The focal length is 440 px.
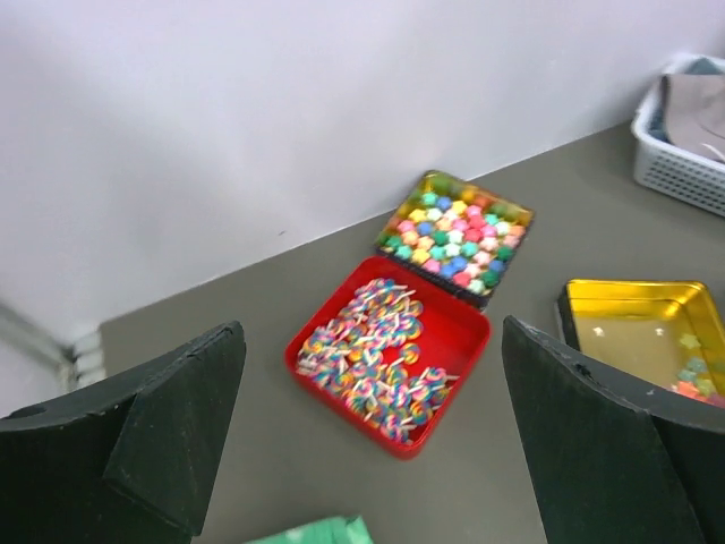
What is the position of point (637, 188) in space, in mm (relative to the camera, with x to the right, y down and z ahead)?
(430, -134, 701)

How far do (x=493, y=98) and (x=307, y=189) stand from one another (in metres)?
0.290

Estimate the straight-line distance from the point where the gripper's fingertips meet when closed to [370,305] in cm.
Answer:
43.7

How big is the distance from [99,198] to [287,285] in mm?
255

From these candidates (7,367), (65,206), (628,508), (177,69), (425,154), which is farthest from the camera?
(425,154)

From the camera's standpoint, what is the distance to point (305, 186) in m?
0.591

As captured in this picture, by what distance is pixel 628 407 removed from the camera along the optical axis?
7.5cm

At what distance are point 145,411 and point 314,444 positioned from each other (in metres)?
0.453

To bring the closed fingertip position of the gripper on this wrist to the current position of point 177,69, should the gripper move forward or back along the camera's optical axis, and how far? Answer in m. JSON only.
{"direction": "forward", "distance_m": 0.262}

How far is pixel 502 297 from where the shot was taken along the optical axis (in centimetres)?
60.3

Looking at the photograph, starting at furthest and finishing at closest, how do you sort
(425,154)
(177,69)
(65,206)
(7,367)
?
(425,154)
(7,367)
(65,206)
(177,69)

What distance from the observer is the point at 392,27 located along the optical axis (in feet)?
1.557

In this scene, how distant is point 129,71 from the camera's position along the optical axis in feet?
1.297

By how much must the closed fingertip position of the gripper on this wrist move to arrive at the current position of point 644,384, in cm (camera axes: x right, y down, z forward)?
(5.5, 0.4, -6.0)

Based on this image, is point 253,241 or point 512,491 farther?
point 253,241

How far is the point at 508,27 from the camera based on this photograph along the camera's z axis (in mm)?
540

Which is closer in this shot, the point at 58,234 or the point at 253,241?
the point at 58,234

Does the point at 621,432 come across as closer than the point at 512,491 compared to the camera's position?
Yes

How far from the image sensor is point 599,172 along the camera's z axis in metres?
0.725

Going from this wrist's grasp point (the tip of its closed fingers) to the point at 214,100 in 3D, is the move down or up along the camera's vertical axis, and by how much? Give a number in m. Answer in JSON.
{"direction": "up", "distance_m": 0.195}

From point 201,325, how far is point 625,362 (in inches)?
21.51

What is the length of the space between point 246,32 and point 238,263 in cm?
32.3

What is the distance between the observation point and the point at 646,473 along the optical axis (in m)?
0.070

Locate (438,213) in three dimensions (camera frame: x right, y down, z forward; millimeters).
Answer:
(107, -89, 671)

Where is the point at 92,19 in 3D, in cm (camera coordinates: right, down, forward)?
(-22.4, -20.5, 35.5)

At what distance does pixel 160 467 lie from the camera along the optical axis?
91 millimetres

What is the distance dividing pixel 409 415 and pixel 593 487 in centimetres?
43.1
